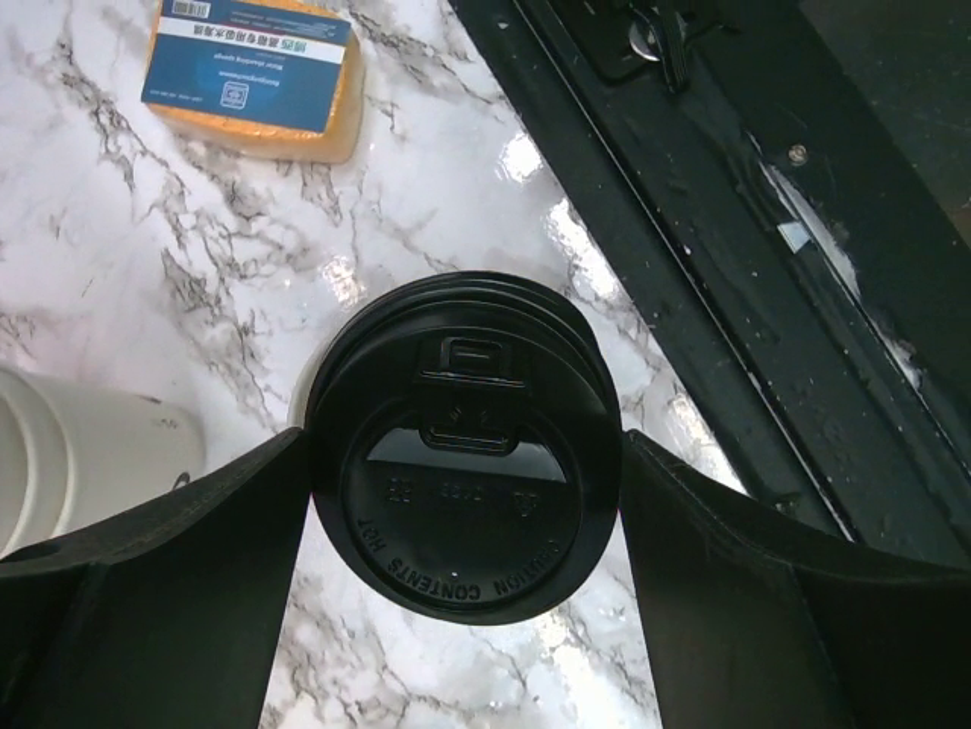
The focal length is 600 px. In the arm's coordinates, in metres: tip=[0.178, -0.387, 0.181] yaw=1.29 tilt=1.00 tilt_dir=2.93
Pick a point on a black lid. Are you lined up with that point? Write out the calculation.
Black lid: pixel (463, 413)
Going straight down, the gripper lands at: (464, 446)
Error right in the picture ≈ 0.001 m
Error up in the picture ≈ 0.008 m
Picture right, in the arm's axes = (cos(yaw), sin(yaw)) = (cos(1.29), sin(1.29)) = (0.277, 0.961)
Picture up, in the arm's axes = (-sin(yaw), cos(yaw)) = (-0.961, 0.277)
Move = error right × picture right + error up × picture up = 0.001 × (0.277, 0.961) + 0.008 × (-0.961, 0.277) = (-0.007, 0.003) m
Target = tip + move = (0.178, -0.387) + (-0.007, 0.003) = (0.171, -0.384) m
Length of the move = √((-0.007)² + 0.003²) = 0.008 m
Lined up (within 0.02 m)? 0.008 < 0.02, so yes
